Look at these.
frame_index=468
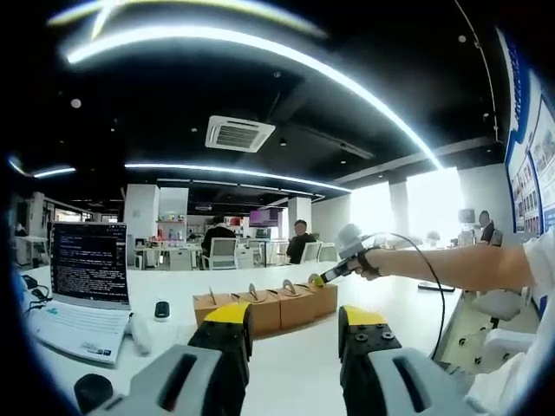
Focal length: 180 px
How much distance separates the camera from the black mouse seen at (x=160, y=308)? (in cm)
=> 38.7
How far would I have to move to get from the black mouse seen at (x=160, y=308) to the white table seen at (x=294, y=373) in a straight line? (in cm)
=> 41.7
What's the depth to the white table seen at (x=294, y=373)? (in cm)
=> 22.7
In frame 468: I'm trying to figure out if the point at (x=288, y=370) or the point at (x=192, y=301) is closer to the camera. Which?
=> point at (x=288, y=370)
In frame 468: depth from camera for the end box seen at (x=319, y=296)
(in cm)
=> 46.8
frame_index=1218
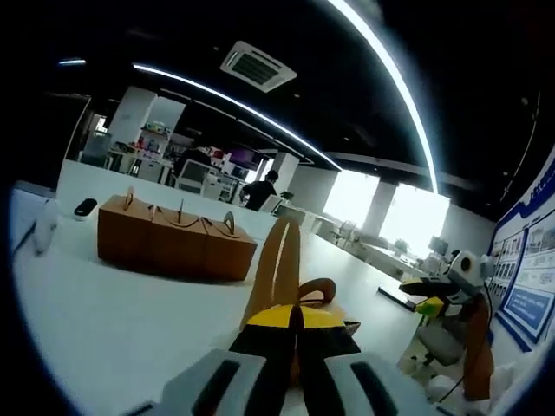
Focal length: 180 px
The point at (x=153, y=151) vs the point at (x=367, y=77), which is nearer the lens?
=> point at (x=367, y=77)
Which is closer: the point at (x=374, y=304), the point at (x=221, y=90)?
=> point at (x=374, y=304)
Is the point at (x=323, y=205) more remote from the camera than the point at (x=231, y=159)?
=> yes
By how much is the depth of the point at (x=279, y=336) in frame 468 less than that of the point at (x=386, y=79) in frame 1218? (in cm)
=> 123.4
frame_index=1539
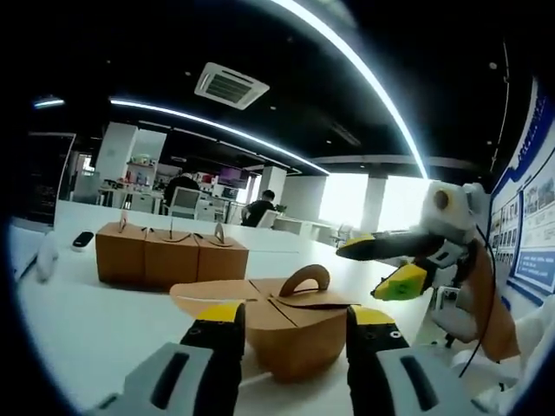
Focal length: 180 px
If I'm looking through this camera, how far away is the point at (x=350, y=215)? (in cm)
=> 489.3
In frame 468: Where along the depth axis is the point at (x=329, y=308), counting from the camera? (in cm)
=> 48.5
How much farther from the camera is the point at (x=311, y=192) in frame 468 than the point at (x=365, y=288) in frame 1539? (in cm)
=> 534.3
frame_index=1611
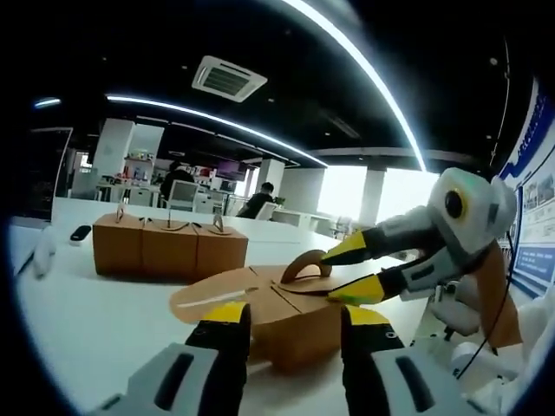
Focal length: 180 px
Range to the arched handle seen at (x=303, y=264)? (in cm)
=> 17.7
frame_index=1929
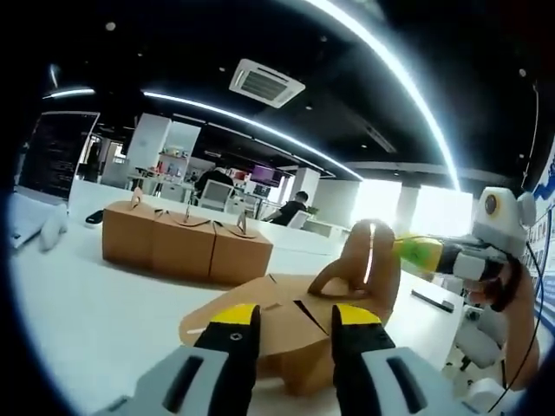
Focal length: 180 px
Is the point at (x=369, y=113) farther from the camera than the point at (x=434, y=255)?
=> yes
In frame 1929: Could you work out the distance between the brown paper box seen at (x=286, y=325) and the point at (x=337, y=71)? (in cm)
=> 266.4
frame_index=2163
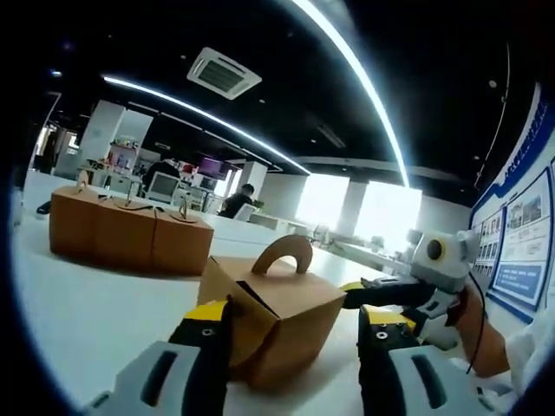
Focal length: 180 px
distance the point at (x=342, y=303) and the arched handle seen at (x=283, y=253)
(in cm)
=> 8.0
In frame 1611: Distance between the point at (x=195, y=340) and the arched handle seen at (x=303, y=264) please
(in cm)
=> 12.7
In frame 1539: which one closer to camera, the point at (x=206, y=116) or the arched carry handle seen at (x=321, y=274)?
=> arched carry handle seen at (x=321, y=274)
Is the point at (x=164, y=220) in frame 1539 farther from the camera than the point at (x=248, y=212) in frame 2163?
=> no
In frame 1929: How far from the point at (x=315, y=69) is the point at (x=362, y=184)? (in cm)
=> 386.5
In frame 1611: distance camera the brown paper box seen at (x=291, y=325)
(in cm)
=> 12.5
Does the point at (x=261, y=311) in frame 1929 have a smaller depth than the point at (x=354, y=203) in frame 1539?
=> yes
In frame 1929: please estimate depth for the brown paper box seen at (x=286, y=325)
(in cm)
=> 10.3
